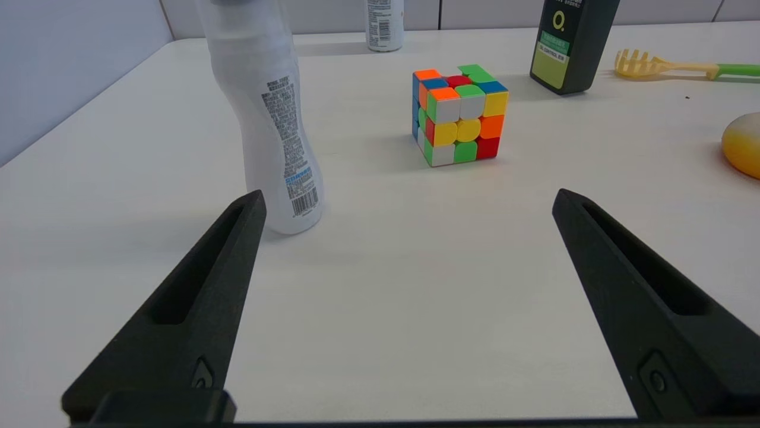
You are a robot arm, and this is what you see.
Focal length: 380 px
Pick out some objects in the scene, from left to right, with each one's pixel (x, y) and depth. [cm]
1. white plastic bottle: [251, 47], 17.5 cm
2. white can: [384, 25], 48.3 cm
3. rubik's cube: [458, 118], 27.7 cm
4. yellow round object: [468, 130], 28.6 cm
5. dark green bottle: [572, 37], 35.3 cm

